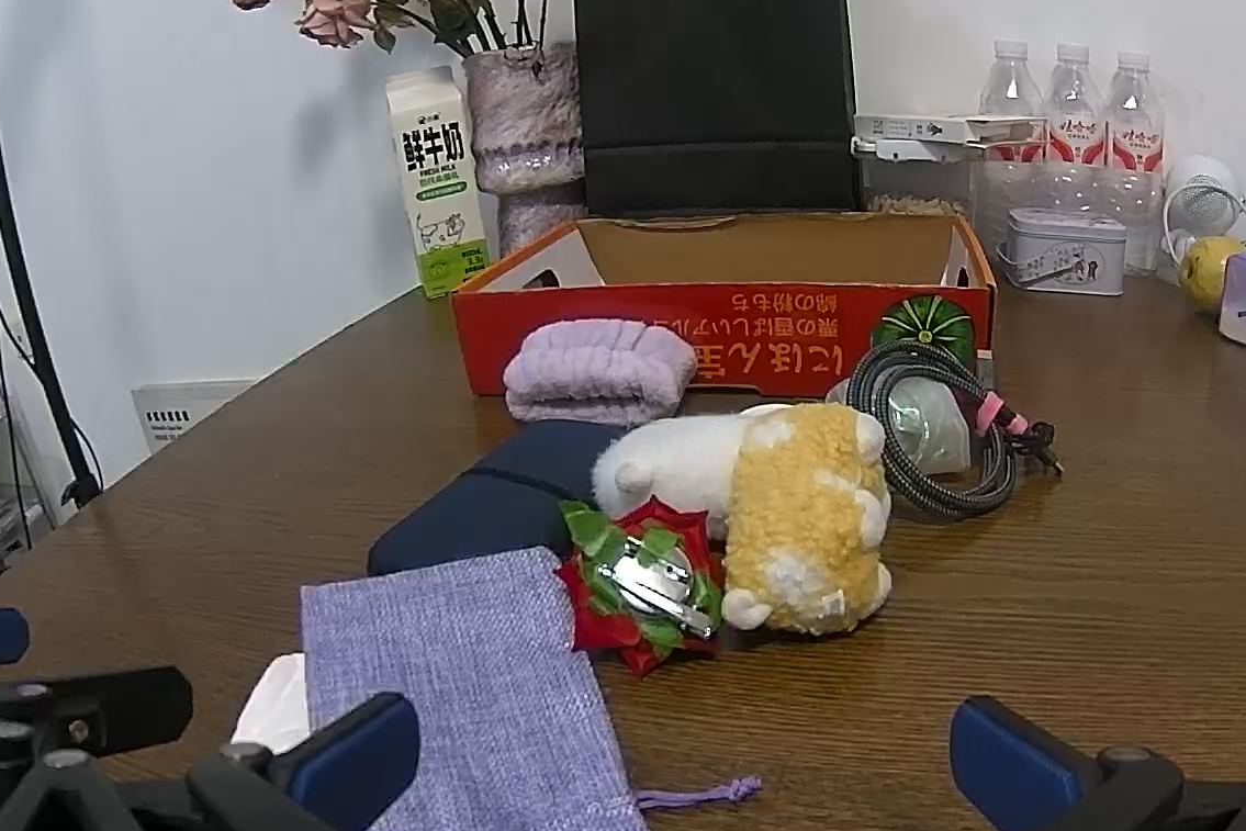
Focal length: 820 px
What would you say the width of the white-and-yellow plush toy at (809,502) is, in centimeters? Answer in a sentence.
The physical width of the white-and-yellow plush toy at (809,502) comes out to 5.6 cm.
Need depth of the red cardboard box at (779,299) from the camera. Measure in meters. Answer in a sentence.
In this image, the depth of the red cardboard box at (779,299) is roughly 0.442 m.
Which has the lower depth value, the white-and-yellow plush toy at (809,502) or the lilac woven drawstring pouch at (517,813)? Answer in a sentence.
For the white-and-yellow plush toy at (809,502) versus the lilac woven drawstring pouch at (517,813), closer to the camera is the lilac woven drawstring pouch.
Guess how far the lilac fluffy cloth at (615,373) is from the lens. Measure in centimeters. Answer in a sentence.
Looking through the camera, the lilac fluffy cloth at (615,373) is about 43.4 cm away.
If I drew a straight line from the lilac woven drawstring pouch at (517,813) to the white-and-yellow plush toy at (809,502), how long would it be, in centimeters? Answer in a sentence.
The actual distance between the lilac woven drawstring pouch at (517,813) and the white-and-yellow plush toy at (809,502) is close to 13.7 cm.
